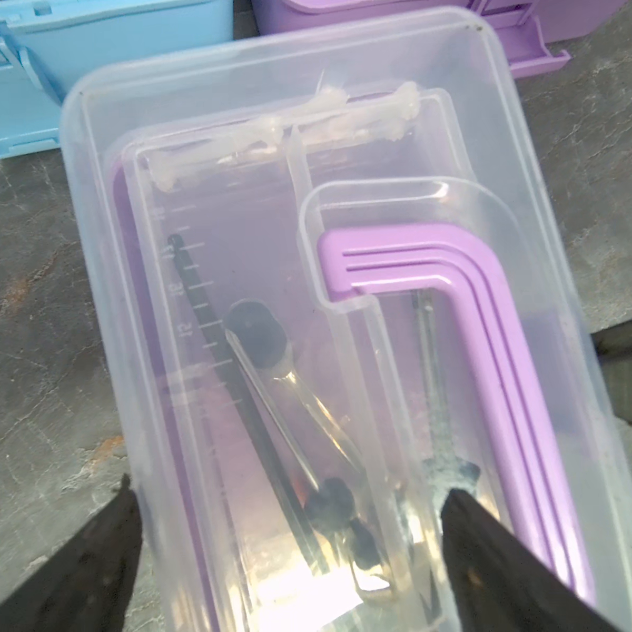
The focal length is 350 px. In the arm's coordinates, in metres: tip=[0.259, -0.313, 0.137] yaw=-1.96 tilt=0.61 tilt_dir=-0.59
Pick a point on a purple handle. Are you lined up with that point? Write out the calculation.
Purple handle: pixel (375, 259)
Where the gripper would land, going straight down: (254, 428)
Gap right in the image ≈ 0.031 m
Gap up in the image ≈ 0.068 m
Image right, in the arm's axes = (cos(yaw), sin(yaw)) = (cos(-1.96), sin(-1.96)) = (-0.379, -0.925)
Image up, in the arm's axes = (-sin(yaw), cos(yaw)) = (0.925, -0.379)
Move = gap right × image right + gap up × image up = 0.031 × (-0.379, -0.925) + 0.068 × (0.925, -0.379) = (0.051, -0.054) m
Goal = tip + move = (0.259, -0.313) + (0.051, -0.054) = (0.310, -0.367) m
Length of the move = √(0.051² + (-0.054)²) = 0.074 m
Lined up (within 0.02 m)? 0.074 ≥ 0.02, so no
